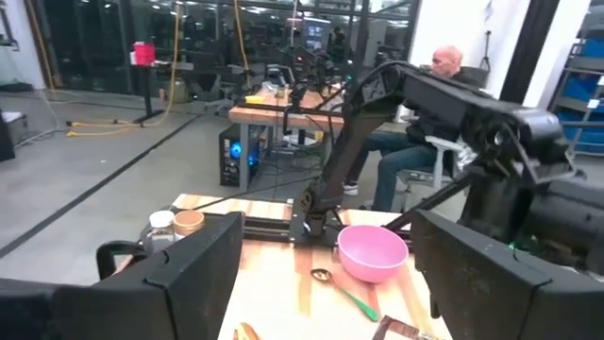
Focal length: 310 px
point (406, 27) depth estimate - 170.0 inches
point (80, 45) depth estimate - 190.2 inches
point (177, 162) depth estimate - 131.8 inches
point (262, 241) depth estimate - 29.8 inches
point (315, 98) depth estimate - 90.5 inches
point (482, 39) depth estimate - 168.6 inches
